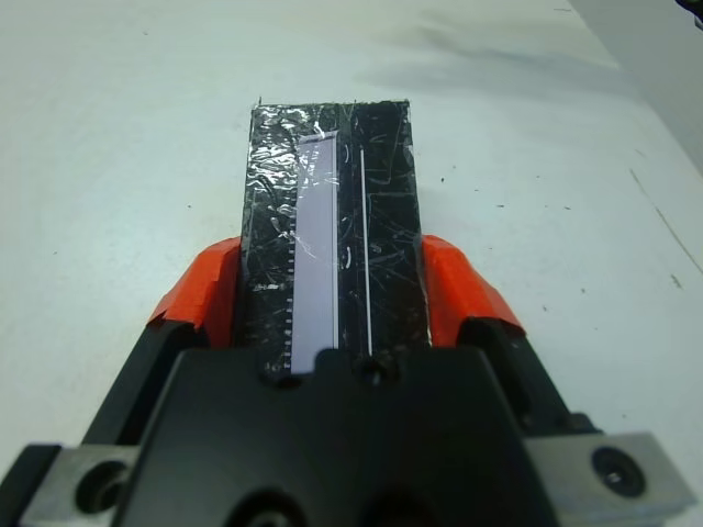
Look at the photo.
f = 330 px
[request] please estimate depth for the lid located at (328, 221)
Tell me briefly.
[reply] 4.6 in from the camera.
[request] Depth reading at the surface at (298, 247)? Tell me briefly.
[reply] Somewhere near 4.4 in.
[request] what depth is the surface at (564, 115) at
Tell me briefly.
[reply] Around 9.1 in.
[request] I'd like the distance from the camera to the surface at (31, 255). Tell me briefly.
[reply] Approximately 6.0 in.
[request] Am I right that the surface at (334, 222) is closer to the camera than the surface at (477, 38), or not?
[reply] yes
